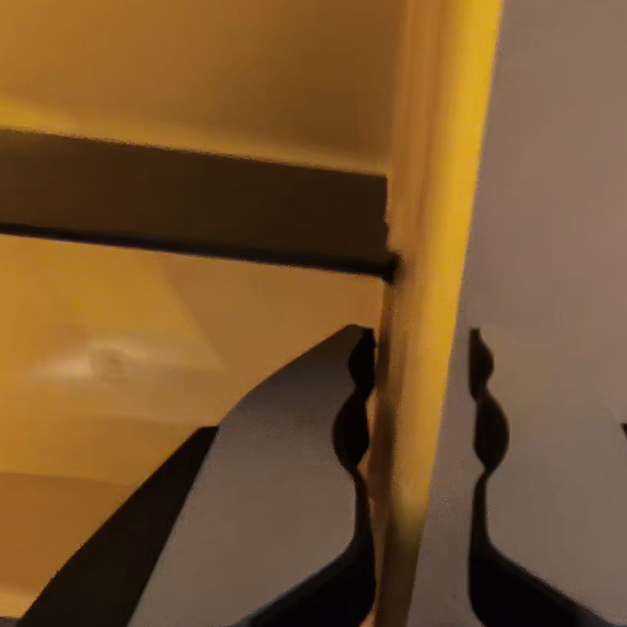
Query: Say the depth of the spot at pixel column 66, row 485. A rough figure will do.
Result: 22cm
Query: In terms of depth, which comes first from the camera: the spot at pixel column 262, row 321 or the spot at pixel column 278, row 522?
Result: The spot at pixel column 278, row 522
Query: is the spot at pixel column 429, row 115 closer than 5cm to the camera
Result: No
